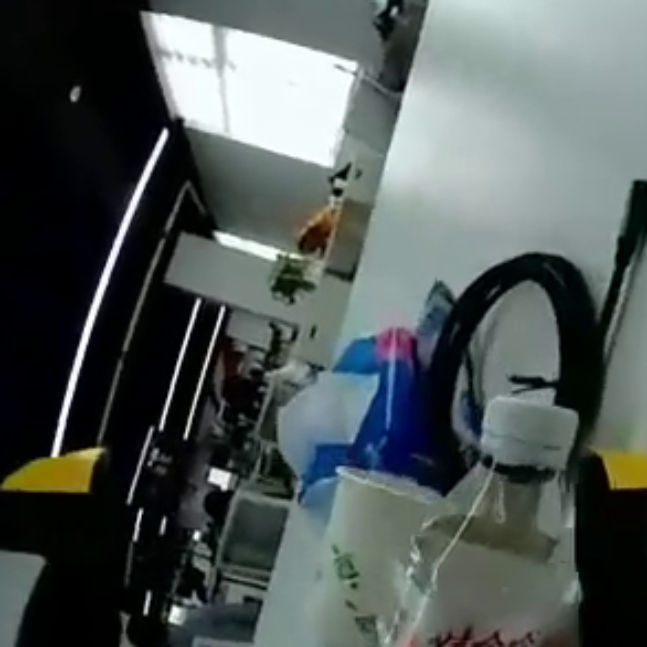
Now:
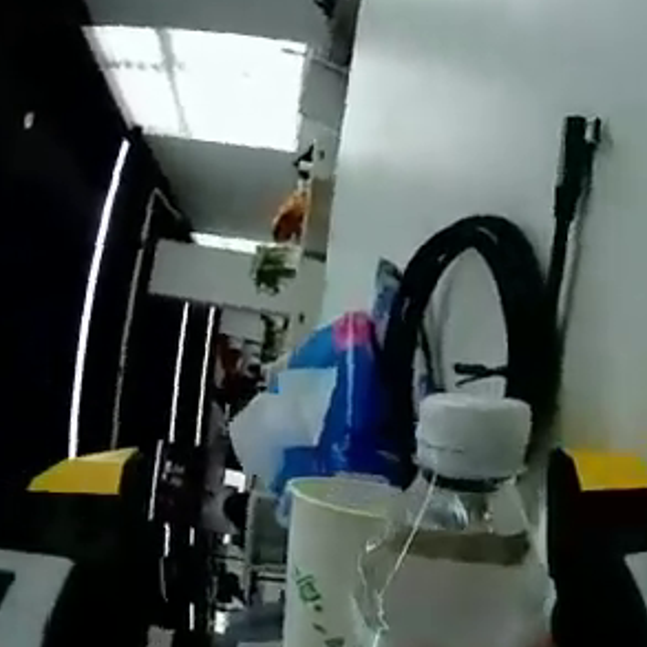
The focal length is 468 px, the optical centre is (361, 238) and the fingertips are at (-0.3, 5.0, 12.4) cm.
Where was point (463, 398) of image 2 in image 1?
[523, 400]
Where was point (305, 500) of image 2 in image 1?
[357, 481]
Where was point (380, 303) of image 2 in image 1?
[428, 322]
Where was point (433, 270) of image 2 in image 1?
[485, 300]
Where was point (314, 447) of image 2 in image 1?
[350, 445]
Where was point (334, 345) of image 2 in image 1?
[376, 355]
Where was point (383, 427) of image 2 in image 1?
[420, 432]
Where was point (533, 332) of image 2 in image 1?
[583, 358]
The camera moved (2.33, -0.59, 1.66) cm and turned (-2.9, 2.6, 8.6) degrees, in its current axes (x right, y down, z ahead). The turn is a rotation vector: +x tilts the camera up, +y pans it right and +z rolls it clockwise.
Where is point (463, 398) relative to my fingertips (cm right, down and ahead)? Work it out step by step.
Same point in image 1: (523, 400)
Lens distortion: too large to triangulate
Estimated depth ≈ 14.2 cm
Right of the camera ≈ 3.3 cm
Down from the camera ≈ 5.1 cm
Offset = (right, down, depth) - fingertips = (3.3, 5.1, 14.2) - (-0.3, 5.0, 12.4) = (3.6, 0.1, 1.8) cm
Between the fingers? no
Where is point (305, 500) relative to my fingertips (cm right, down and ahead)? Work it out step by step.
Same point in image 1: (357, 481)
Lens distortion: too large to triangulate
Estimated depth ≈ 16.9 cm
Right of the camera ≈ -2.3 cm
Down from the camera ≈ 10.7 cm
Offset = (right, down, depth) - fingertips = (-2.3, 10.7, 16.9) - (-0.3, 5.0, 12.4) = (-2.0, 5.7, 4.5) cm
Between the fingers? no
